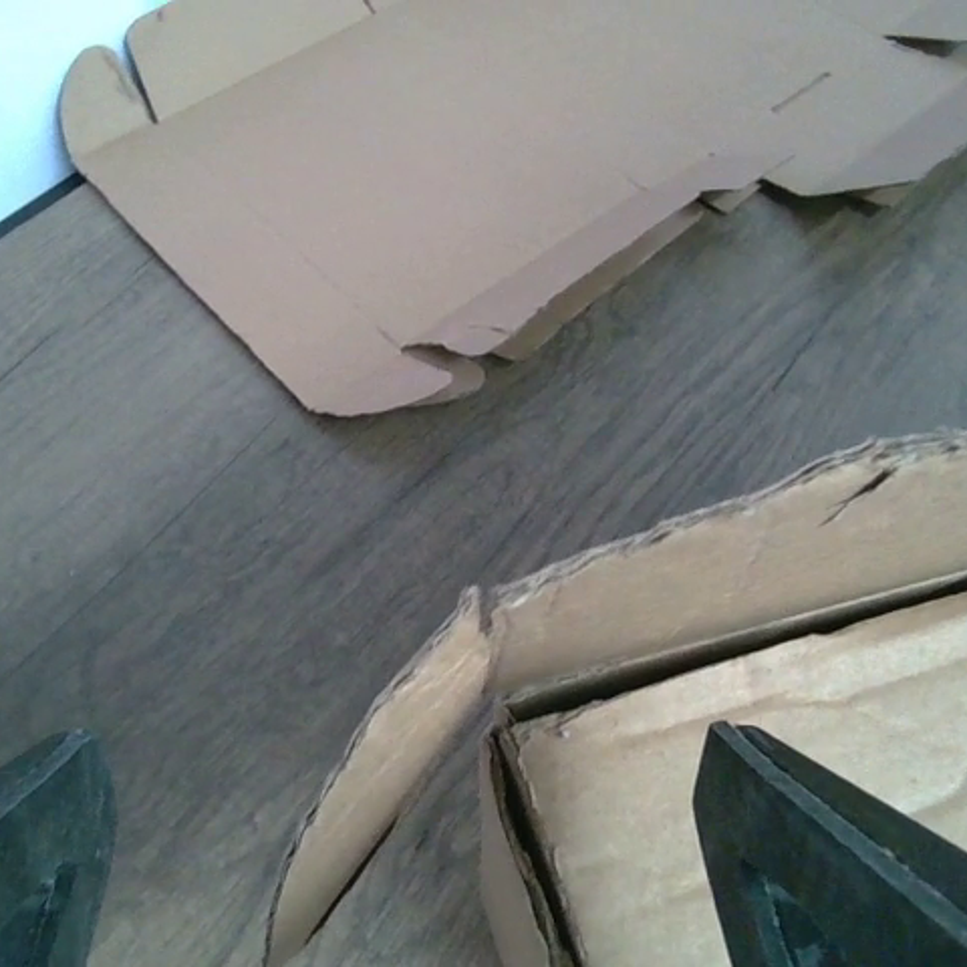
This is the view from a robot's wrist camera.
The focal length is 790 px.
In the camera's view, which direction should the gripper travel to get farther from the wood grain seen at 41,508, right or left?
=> Right
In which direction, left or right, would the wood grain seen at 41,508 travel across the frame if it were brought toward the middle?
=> Right
